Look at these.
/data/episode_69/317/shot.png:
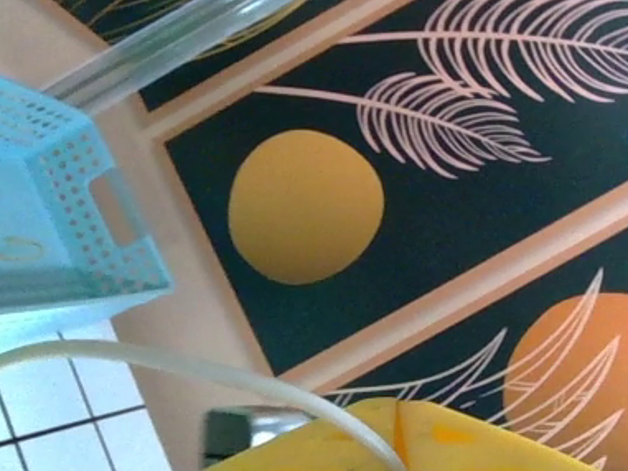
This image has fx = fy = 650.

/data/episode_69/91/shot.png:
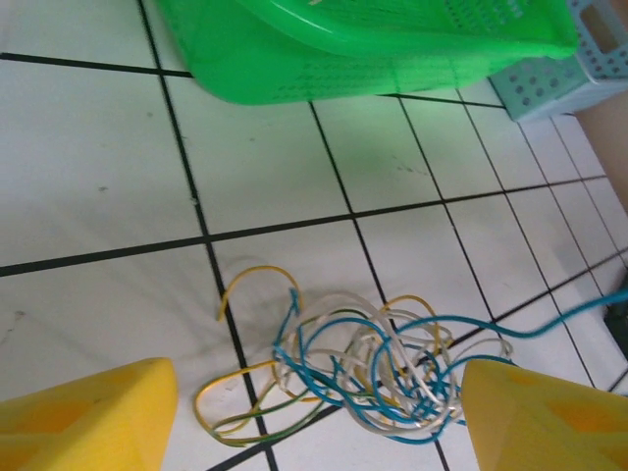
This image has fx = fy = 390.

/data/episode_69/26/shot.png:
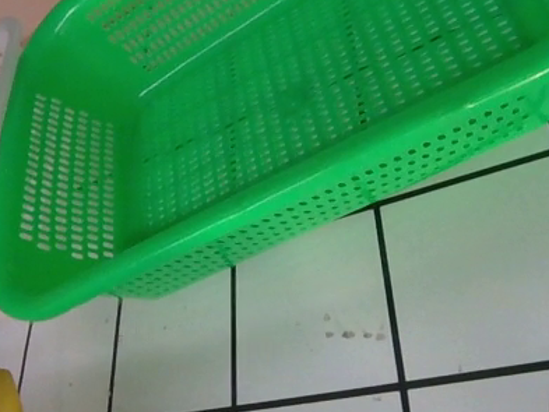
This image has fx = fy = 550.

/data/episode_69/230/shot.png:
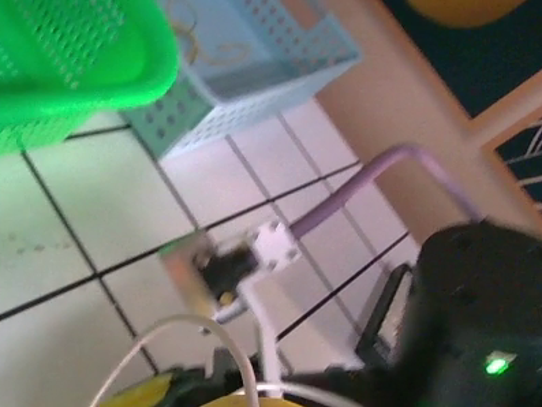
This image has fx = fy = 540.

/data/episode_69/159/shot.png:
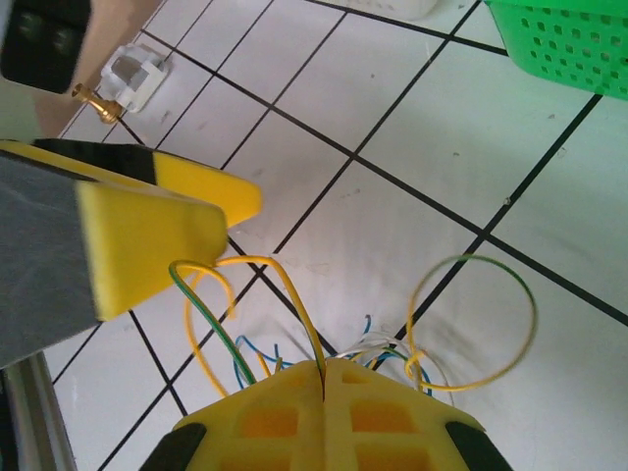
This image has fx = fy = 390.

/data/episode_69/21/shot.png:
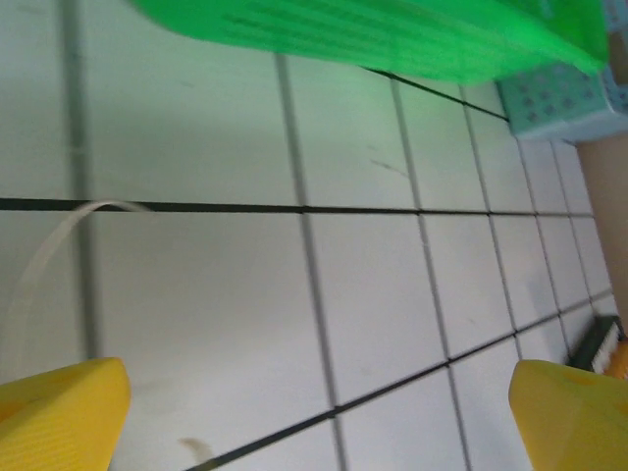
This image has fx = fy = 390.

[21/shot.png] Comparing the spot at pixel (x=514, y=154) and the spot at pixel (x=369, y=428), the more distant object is the spot at pixel (x=514, y=154).
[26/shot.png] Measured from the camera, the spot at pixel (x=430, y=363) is 10.5 inches away.
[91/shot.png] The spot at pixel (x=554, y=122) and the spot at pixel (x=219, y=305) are 20.5 inches apart.
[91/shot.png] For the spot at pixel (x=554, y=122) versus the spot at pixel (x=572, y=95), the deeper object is the spot at pixel (x=554, y=122).
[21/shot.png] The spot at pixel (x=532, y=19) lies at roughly 6.9 inches from the camera.
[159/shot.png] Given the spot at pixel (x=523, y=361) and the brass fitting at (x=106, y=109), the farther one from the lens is the brass fitting at (x=106, y=109).
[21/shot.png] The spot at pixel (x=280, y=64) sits 8.2 inches from the camera.
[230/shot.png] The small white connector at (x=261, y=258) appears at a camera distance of 8.5 inches.
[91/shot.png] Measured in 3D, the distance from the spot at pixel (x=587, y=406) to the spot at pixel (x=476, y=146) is 13.5 inches.
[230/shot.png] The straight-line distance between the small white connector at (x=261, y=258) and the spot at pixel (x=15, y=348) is 6.0 inches.
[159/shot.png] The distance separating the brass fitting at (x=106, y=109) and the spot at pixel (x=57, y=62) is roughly 11.9 inches.
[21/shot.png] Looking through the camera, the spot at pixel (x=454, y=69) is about 10.7 inches away.
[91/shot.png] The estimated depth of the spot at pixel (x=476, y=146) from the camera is 14.7 inches.
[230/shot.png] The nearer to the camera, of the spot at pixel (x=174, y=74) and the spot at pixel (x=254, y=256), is the spot at pixel (x=254, y=256).
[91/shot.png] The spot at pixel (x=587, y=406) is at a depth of 2.8 inches.
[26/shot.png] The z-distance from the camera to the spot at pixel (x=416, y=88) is 12.9 inches.
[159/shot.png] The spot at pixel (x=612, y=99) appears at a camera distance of 7.5 inches.
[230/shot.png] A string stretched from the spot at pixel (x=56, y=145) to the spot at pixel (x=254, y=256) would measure 8.4 inches.
